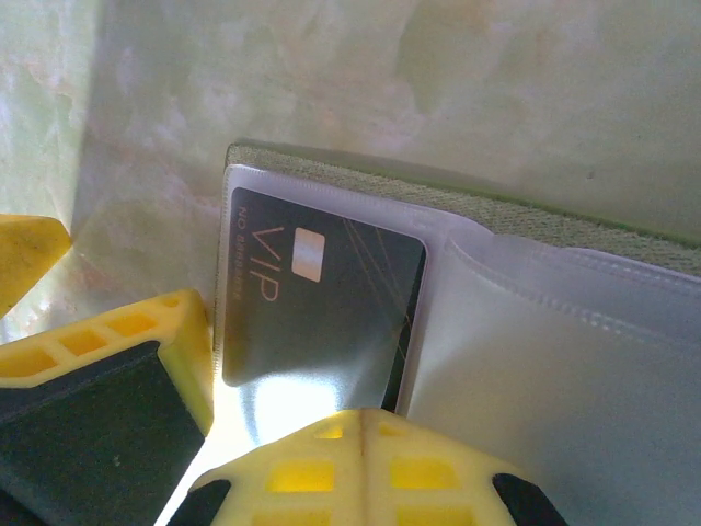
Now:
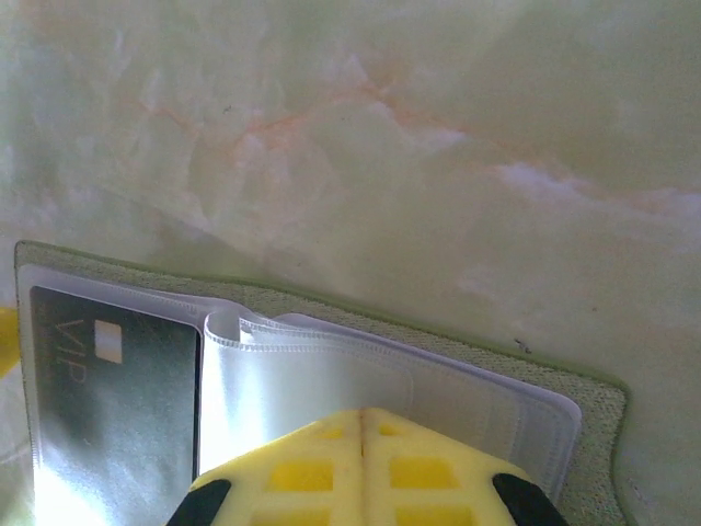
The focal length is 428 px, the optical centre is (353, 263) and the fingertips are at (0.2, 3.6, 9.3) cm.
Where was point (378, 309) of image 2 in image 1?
out of view
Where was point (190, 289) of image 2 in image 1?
[422, 200]
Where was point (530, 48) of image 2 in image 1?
out of view
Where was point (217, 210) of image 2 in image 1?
[444, 101]
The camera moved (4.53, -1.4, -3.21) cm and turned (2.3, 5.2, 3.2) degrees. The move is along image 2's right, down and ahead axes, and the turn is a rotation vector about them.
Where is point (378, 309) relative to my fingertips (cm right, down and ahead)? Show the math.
Match in image 1: out of view, so can't triangulate
Depth ≈ 9.6 cm
Right of the camera = (x - centre x) · depth / focal length = (378 - 353) · 9.6 / 428 = 0.6 cm
Down from the camera = (y - centre y) · depth / focal length = (309 - 263) · 9.6 / 428 = 1.0 cm
Offset = (right, down, depth) - fingertips = (0.6, 1.0, 9.6) - (0.2, 3.6, 9.3) = (0.4, -2.6, 0.3) cm
Between the fingers? no
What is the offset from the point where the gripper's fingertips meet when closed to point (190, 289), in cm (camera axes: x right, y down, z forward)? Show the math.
Match in image 1: (422, 200)
Lens distortion: small
Without the rotation = (422, 200) rotated by (-2.3, -5.2, -3.2) degrees = (379, 215)
Shift in x = 379 - 190 = 189 px
Pixels from centre = 379 - 353 = 26 px
Depth = (focal length · move right - pixels from centre · move ahead) / shift = (428 · 4.53 - 26 · (-3.21)) / 189 = (1938.84 - (-83.46)) / 189 = 2022.3 / 189 = 10.7 cm
Right of the camera = (x - centre x) · depth / focal length = (190 - 353) · 10.7 / 428 = -4.1 cm
Down from the camera = (y - centre y) · depth / focal length = (289 - 263) · 10.7 / 428 = 0.7 cm
Offset = (right, down, depth) - fingertips = (-4.1, 0.7, 10.7) - (0.2, 3.6, 9.3) = (-4.3, -2.9, 1.4) cm
Between the fingers? no
